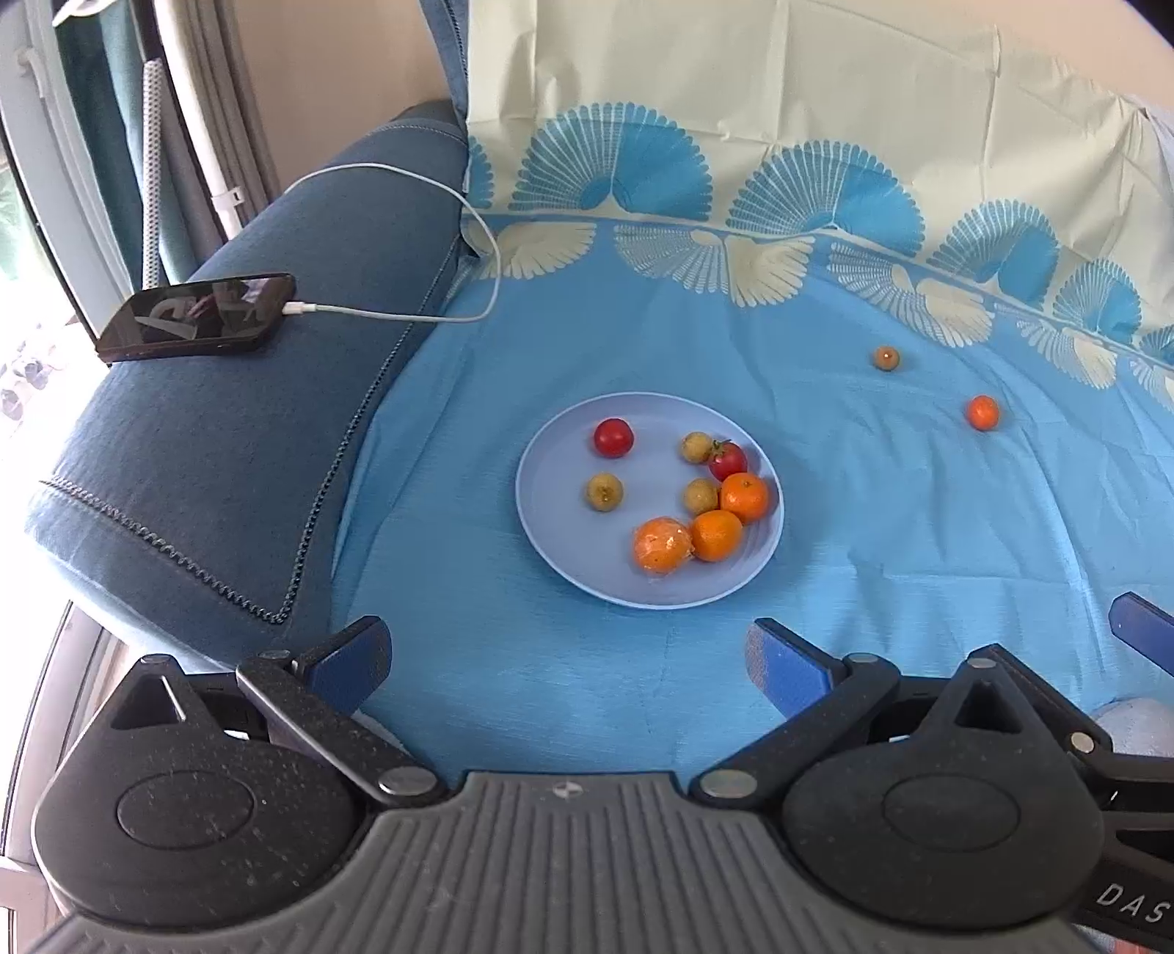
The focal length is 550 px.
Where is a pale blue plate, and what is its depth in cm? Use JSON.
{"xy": [585, 544], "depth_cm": 38.2}
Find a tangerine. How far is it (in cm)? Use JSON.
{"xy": [662, 544], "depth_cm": 35.1}
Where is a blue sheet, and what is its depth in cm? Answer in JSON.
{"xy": [931, 538], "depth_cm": 37.9}
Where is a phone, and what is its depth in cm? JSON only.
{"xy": [221, 316], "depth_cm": 30.0}
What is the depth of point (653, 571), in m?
0.36
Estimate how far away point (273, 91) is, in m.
0.68
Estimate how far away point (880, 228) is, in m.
0.56
